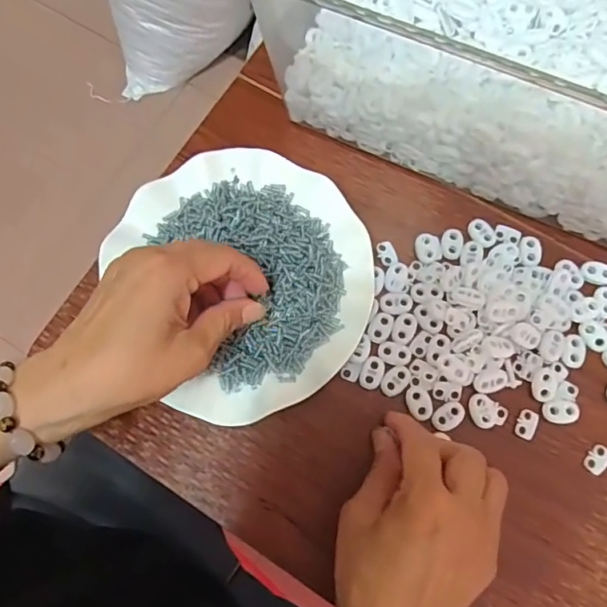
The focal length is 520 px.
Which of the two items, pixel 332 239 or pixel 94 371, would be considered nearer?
pixel 94 371

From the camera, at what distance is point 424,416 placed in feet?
1.133

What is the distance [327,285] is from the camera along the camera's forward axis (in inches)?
13.79

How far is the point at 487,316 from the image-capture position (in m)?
0.351

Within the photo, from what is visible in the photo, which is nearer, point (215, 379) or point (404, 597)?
point (404, 597)

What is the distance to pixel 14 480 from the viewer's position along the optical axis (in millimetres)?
457

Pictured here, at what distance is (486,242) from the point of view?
0.373 meters

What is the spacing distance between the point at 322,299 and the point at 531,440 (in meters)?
0.165

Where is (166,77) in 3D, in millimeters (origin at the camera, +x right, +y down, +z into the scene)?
(-265, -437, 1001)

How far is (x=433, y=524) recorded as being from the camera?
0.856ft

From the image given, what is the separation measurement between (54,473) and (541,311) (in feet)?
1.365

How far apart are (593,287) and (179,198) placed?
0.300 meters

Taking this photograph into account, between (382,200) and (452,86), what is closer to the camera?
(452,86)

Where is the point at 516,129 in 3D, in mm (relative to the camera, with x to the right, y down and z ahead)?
(128, -104, 311)

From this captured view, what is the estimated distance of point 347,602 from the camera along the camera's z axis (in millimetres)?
261

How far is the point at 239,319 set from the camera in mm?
318

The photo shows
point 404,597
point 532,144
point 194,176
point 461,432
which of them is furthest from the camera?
point 194,176

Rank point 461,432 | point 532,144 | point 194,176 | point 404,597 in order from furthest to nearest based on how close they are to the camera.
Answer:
point 194,176 → point 461,432 → point 532,144 → point 404,597

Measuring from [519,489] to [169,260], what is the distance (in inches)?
10.32

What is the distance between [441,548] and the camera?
0.259 m

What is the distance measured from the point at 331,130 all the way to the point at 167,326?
0.694ft

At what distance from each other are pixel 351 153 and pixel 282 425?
21.5 centimetres

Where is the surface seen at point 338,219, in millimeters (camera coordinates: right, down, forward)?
(25, -60, 369)
